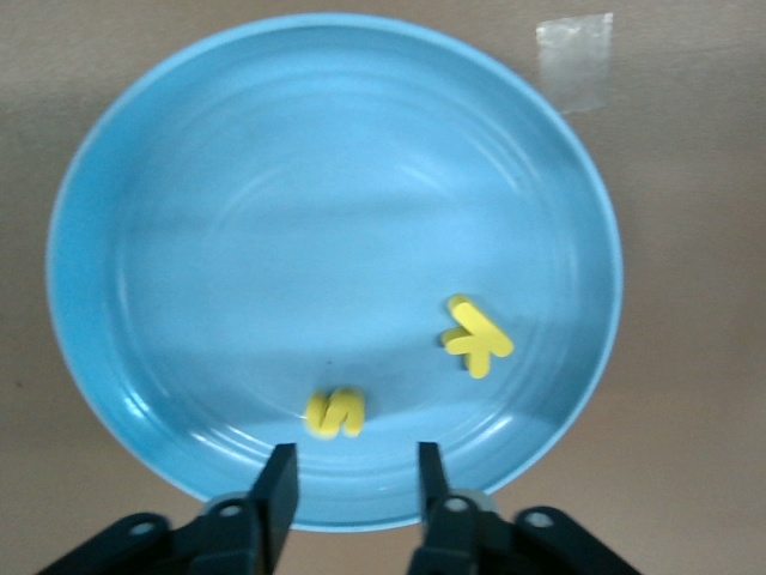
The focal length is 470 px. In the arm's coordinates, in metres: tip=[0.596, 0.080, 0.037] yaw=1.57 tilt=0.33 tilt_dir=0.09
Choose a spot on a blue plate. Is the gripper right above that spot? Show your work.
Blue plate: pixel (275, 215)
Spot straight below the gripper: (359, 405)
Offset right in the image ~ -0.026 m
Offset up in the image ~ 0.083 m
Image right, in the arm's axes = (cos(yaw), sin(yaw)) = (cos(1.57), sin(1.57)) = (0.001, 1.000)
Image up, in the arm's axes = (-sin(yaw), cos(yaw)) = (-1.000, 0.001)
Move = offset right * image right + offset up * image up = -0.026 * (0.001, 1.000) + 0.083 * (-1.000, 0.001) = (-0.083, -0.026) m
Target = tip + move = (0.596, 0.080) + (-0.083, -0.026) = (0.513, 0.054) m
Distance to move = sqrt((-0.083)**2 + (-0.026)**2) = 0.087 m
Lined up (within 0.02 m)? 0.087 >= 0.02, so no
